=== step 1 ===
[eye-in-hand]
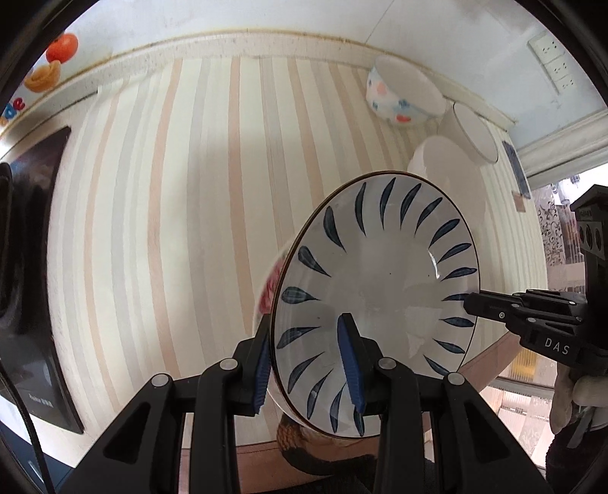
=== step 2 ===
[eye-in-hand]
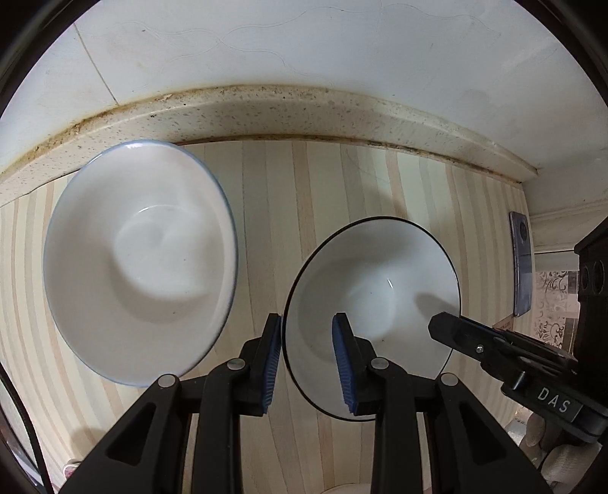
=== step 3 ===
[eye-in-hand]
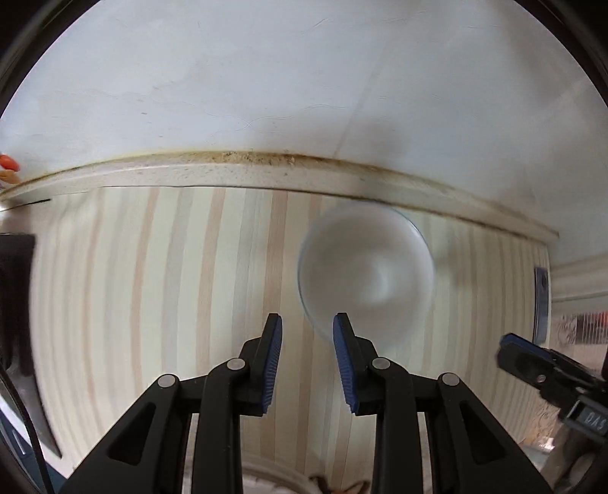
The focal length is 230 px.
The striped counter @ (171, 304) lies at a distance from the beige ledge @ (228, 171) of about 138 millimeters.
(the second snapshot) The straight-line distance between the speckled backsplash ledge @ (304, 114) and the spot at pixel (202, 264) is 134 millimeters.
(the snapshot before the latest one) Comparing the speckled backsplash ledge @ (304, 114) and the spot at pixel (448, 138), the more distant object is the spot at pixel (448, 138).
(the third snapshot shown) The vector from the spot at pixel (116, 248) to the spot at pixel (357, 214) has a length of 241 millimeters.
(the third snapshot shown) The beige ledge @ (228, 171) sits 206 millimeters from the camera.
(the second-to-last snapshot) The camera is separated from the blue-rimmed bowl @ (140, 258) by 133 millimeters.
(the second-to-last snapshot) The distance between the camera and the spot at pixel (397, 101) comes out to 150 millimeters.
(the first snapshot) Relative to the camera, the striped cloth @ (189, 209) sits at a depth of 185 millimeters.
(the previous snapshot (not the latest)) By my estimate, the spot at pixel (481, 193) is 229 millimeters from the camera.
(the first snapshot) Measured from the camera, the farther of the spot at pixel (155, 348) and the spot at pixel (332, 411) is the spot at pixel (155, 348).
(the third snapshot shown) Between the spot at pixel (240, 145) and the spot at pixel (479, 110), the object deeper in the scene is the spot at pixel (240, 145).
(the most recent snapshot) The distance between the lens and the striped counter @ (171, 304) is 188 millimeters.
